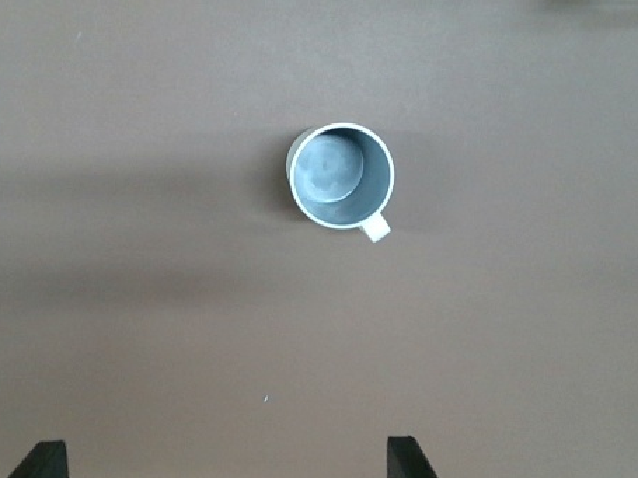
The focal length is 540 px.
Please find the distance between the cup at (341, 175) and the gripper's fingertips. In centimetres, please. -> 38.4 cm
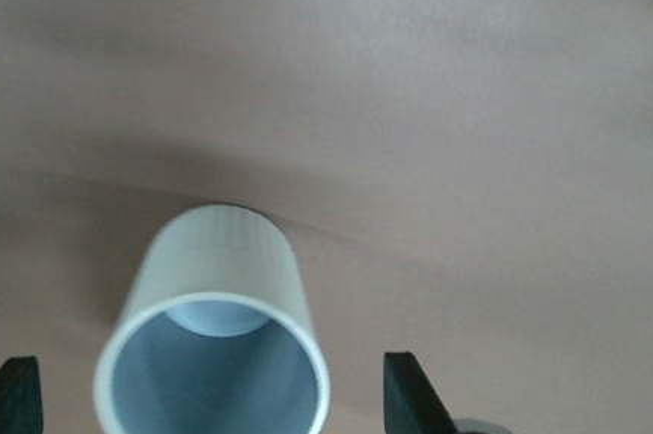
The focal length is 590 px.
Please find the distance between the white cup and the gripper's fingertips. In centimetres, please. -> 11.9 cm
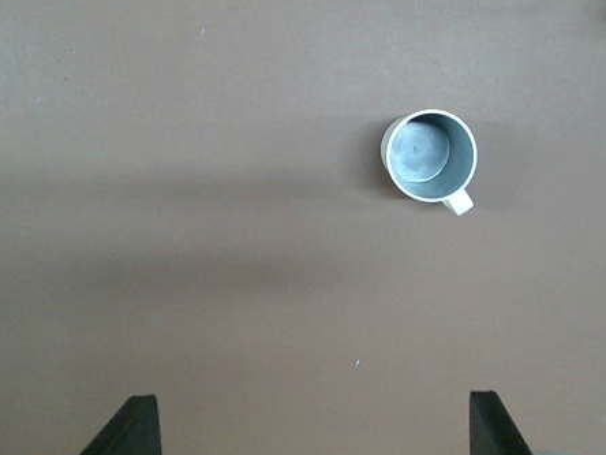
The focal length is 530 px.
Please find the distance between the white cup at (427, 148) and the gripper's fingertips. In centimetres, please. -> 43.0 cm
